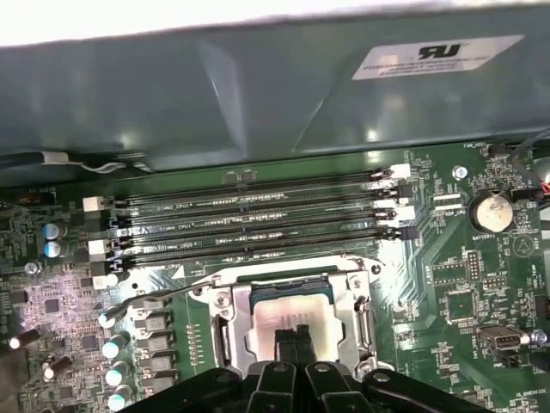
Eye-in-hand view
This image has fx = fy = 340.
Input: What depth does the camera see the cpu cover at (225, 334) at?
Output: 6.8 in
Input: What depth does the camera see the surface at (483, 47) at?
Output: 2.7 in
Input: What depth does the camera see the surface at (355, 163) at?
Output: 7.1 in
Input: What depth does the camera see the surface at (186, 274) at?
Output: 6.9 in
